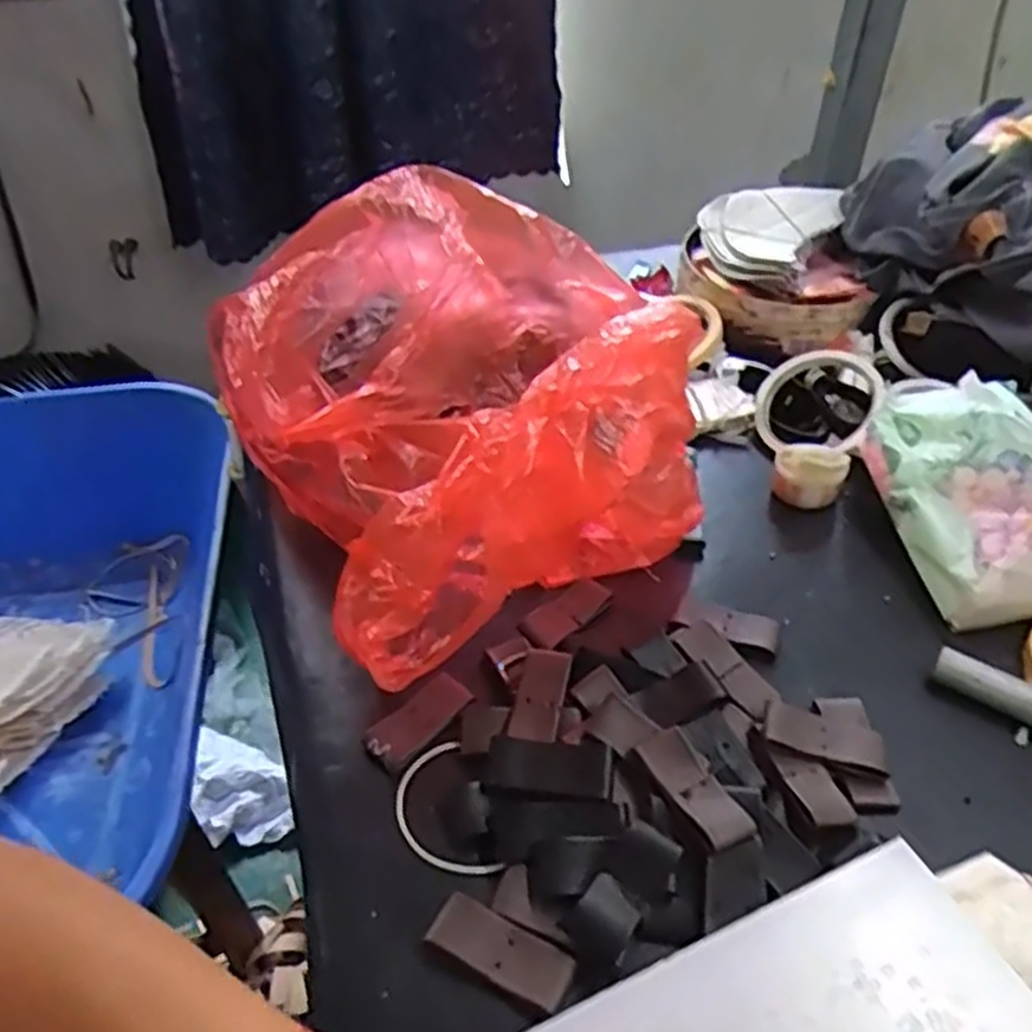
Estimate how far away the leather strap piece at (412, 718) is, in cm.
45.1
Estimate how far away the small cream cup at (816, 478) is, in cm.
60.0
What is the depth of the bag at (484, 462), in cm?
55.6
